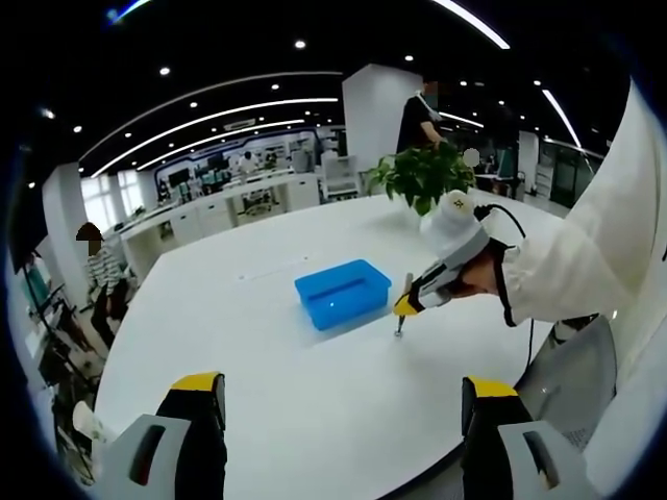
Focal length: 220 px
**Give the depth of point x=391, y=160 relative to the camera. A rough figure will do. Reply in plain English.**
The scene depth at point x=391, y=160 is 74 centimetres.

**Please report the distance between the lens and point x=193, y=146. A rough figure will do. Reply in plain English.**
From the lens, point x=193, y=146 is about 384 centimetres away.

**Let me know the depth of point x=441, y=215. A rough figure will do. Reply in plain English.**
The estimated depth of point x=441, y=215 from the camera is 22 centimetres.

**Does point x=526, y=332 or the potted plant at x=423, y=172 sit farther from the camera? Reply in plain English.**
Between point x=526, y=332 and the potted plant at x=423, y=172, the one lying at greater depth is the potted plant at x=423, y=172.

